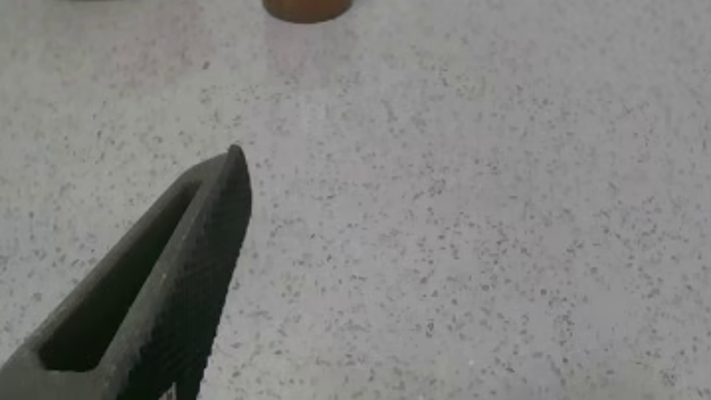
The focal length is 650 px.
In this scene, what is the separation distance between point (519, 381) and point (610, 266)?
0.280 feet

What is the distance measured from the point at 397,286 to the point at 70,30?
0.339 m

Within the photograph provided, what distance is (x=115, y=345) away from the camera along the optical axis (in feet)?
0.271

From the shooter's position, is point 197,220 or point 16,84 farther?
point 16,84

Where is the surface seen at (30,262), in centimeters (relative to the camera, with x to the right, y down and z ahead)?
(-16.2, 3.2, 34.2)

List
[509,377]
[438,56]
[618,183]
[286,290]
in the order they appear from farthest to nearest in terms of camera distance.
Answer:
[438,56] → [618,183] → [286,290] → [509,377]

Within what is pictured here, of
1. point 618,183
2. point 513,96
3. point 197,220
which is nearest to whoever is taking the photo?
point 197,220

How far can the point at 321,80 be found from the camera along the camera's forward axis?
0.444m

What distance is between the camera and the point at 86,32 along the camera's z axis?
1.639 feet

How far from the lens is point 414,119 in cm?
41.0

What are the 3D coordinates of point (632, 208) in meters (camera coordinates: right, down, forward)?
(0.156, 0.005, 0.346)

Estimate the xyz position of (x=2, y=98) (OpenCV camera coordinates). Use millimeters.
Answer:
(-226, -66, 444)

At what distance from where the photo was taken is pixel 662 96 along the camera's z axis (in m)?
0.419

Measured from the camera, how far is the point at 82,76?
0.458 metres

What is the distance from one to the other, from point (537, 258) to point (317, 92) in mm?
191

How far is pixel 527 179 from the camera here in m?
0.367

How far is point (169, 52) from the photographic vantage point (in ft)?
1.563

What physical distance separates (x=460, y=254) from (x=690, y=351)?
11.9 centimetres

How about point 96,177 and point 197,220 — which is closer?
point 197,220

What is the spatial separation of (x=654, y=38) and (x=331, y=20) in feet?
0.811

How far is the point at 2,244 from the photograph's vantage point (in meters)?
0.352

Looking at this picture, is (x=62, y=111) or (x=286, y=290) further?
(x=62, y=111)

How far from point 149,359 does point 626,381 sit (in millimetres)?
247
